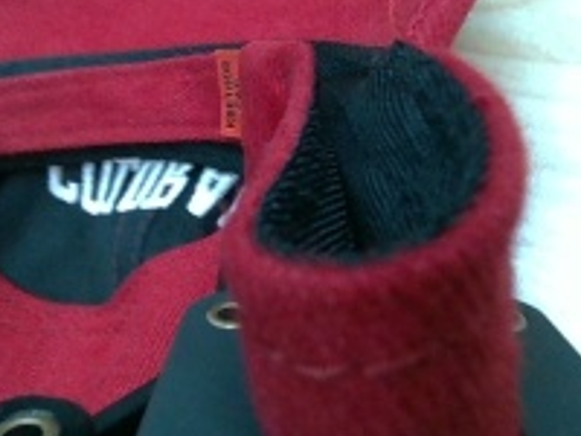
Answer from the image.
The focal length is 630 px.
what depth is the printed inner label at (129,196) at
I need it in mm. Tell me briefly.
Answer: I'd estimate 167 mm.
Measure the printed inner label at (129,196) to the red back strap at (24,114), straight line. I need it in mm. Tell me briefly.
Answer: Roughly 36 mm.
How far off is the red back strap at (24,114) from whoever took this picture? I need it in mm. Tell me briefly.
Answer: Roughly 167 mm.
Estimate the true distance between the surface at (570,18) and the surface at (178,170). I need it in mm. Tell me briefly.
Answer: Roughly 109 mm.
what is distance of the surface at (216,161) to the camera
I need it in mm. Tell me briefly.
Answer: It's roughly 164 mm from the lens.
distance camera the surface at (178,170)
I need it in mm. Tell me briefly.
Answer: 167 mm, roughly.
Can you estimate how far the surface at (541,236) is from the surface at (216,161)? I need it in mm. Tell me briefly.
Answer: Around 80 mm, point to point.
